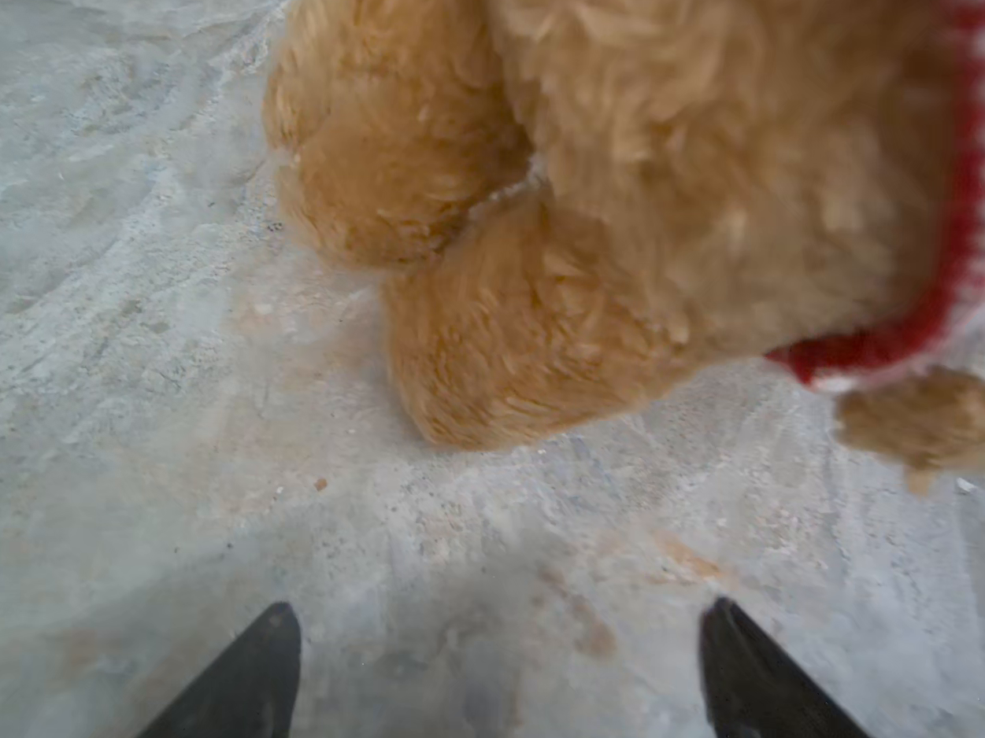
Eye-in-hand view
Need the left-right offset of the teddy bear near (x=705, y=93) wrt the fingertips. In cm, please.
2.4 cm right

